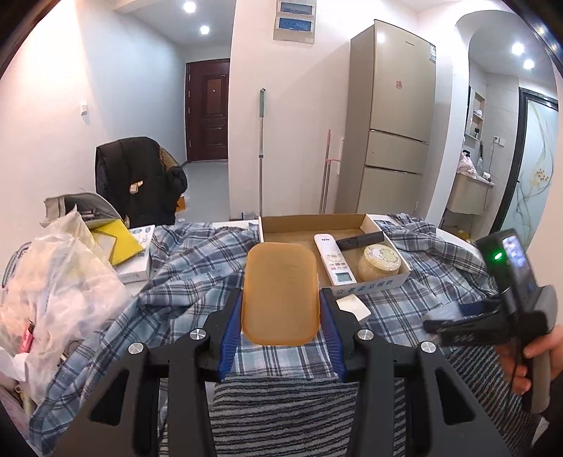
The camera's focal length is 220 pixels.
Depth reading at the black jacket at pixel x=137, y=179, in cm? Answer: 113.5 centimetres
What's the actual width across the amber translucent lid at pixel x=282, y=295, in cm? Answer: 4.0 centimetres
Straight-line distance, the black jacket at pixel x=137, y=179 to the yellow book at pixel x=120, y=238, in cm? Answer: 104.8 centimetres
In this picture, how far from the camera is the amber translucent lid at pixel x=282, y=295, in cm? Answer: 10.8 centimetres
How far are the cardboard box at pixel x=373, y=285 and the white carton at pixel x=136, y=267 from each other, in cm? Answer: 39.8 centimetres
